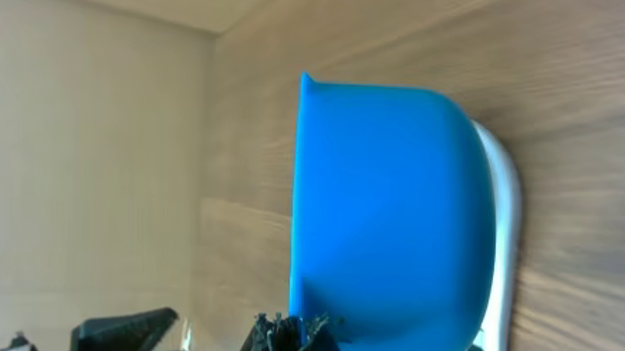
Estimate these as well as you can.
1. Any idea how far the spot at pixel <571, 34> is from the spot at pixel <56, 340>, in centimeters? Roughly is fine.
111 centimeters
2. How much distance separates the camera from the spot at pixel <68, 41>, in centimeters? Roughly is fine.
94 centimeters
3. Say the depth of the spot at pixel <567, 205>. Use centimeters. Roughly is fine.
31 centimeters
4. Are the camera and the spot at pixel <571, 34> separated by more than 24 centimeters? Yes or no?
yes
